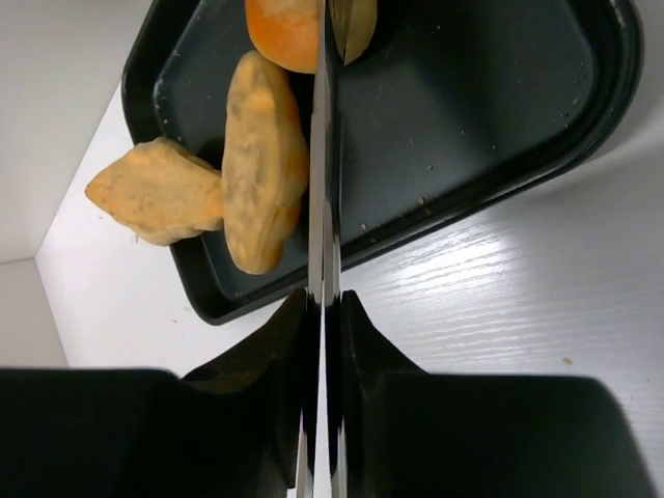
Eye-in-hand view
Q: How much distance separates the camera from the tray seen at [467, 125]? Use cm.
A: approximately 18.3 cm
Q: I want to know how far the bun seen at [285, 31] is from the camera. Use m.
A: approximately 0.195 m
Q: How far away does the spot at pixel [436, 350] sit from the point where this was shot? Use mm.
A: approximately 218 mm
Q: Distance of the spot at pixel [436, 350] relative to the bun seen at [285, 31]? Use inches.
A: approximately 7.0 in
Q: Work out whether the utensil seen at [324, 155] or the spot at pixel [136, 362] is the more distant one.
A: the spot at pixel [136, 362]
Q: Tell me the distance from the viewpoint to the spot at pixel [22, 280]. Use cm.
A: approximately 84.4 cm
